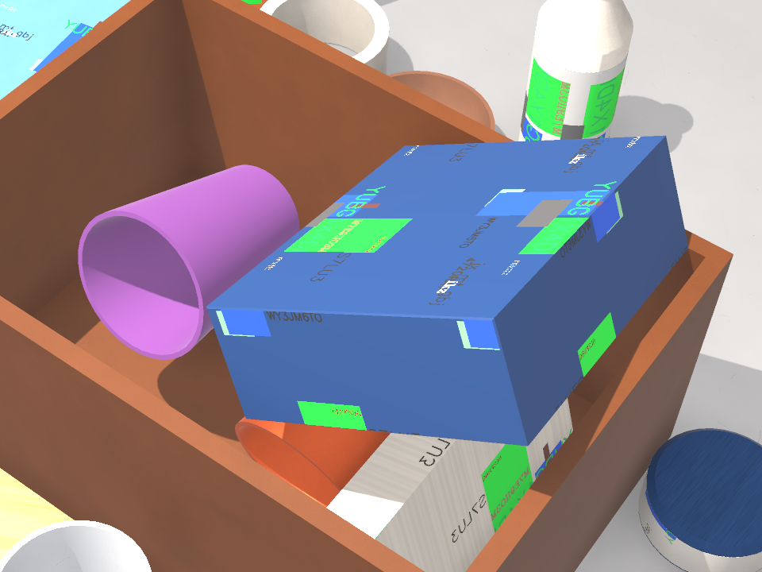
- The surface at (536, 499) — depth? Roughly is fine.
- The surface at (536, 499) has a depth from the camera of 67 cm.
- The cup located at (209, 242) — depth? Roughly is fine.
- The cup located at (209, 242) has a depth from the camera of 79 cm.
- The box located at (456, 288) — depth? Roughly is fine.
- The box located at (456, 288) has a depth from the camera of 65 cm.
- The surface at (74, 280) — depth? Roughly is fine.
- The surface at (74, 280) has a depth from the camera of 96 cm.
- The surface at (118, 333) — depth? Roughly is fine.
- The surface at (118, 333) has a depth from the camera of 83 cm.
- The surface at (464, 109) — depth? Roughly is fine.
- The surface at (464, 109) has a depth from the camera of 105 cm.
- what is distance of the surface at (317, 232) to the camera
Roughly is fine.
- The surface at (317, 232) has a depth from the camera of 76 cm.
